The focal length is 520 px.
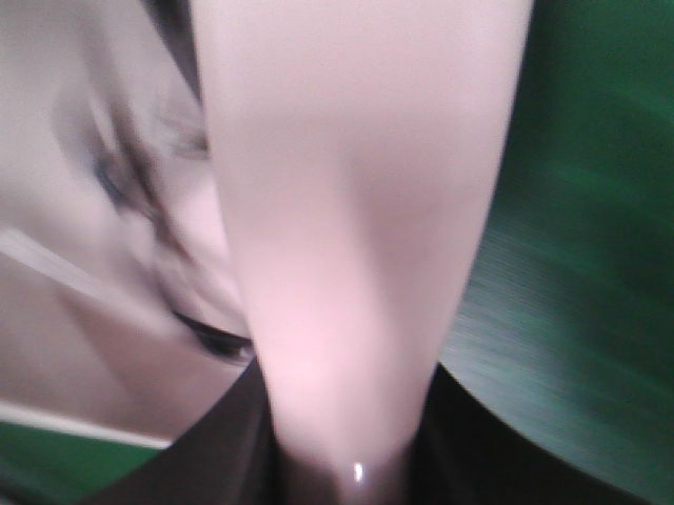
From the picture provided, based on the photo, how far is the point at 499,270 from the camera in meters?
0.153

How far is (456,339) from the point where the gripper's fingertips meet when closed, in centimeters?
5.6

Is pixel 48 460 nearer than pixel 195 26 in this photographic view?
No

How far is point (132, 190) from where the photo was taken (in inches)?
8.25

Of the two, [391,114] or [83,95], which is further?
[83,95]

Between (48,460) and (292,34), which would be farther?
(48,460)

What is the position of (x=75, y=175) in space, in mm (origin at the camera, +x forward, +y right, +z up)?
(210, -105, 24)

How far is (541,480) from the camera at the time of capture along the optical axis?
2.42 inches

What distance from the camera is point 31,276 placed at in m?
0.220

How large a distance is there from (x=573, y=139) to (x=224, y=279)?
0.472 feet

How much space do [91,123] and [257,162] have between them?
151mm

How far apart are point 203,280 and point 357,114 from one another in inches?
6.43

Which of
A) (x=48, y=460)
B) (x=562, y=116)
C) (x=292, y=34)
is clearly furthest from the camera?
(x=48, y=460)

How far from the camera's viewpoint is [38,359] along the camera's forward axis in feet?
0.701

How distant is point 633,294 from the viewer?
14.9cm

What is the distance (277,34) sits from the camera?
71 millimetres

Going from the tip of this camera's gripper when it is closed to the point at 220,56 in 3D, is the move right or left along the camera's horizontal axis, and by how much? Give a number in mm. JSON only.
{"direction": "left", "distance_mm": 17}

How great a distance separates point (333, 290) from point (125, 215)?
6.26 inches

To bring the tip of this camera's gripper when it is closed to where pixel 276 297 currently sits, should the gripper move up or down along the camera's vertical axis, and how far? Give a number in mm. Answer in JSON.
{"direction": "up", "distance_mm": 20}

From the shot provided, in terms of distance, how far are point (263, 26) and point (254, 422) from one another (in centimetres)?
5.7

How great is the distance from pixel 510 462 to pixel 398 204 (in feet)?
0.123

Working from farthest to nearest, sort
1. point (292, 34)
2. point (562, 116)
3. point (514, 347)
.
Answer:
1. point (514, 347)
2. point (562, 116)
3. point (292, 34)

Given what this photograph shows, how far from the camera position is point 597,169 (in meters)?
0.139

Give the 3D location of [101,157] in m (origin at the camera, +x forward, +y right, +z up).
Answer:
(0.206, -0.093, 0.030)

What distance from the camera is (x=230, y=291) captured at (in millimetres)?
221

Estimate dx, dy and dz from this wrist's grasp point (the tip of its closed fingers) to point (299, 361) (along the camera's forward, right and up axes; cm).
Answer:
(-3.0, -0.7, 0.8)

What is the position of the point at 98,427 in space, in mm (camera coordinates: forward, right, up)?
(205, -94, -76)
